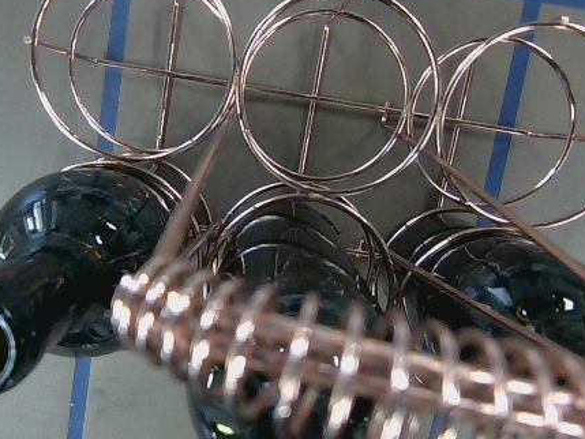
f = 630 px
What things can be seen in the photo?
Dark glass bottles, a copper-coloured wire rack with round rings and a coiled handle, and blue lines on a grey surface.
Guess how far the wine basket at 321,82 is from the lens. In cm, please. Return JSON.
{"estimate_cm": 37.8}
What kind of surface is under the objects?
A grey surface with blue tape lines
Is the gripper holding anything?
No gripper fingers can be seen, so it isn't clear whether anything is being held.
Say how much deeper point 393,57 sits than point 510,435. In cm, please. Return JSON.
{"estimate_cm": 30.6}
